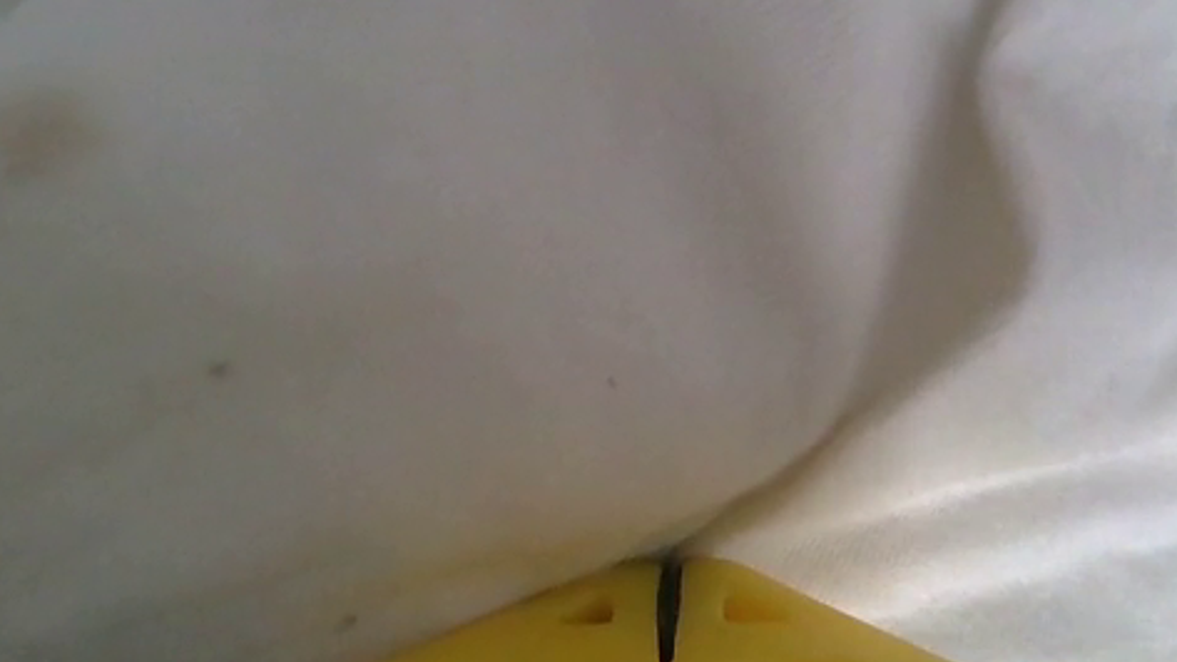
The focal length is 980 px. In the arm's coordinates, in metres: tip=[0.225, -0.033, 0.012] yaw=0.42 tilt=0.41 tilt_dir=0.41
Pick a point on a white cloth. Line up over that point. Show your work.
White cloth: at (566, 140)
Going straight down, the gripper lands at: (657, 596)
Error right in the picture ≈ -0.007 m
Error up in the picture ≈ 0.048 m
Picture right, in the arm's axes = (cos(yaw), sin(yaw)) = (cos(0.42), sin(0.42)) = (0.913, 0.408)
Picture up, in the arm's axes = (-sin(yaw), cos(yaw)) = (-0.408, 0.913)
Move = error right × picture right + error up × picture up = -0.007 × (0.913, 0.408) + 0.048 × (-0.408, 0.913) = (-0.026, 0.041) m
Goal = tip + move = (0.225, -0.033) + (-0.026, 0.041) = (0.199, 0.008) m
Distance to move = √((-0.026)² + 0.041²) = 0.049 m
Lined up to begin with (within 0.02 m)? 0.049 ≥ 0.02, so no
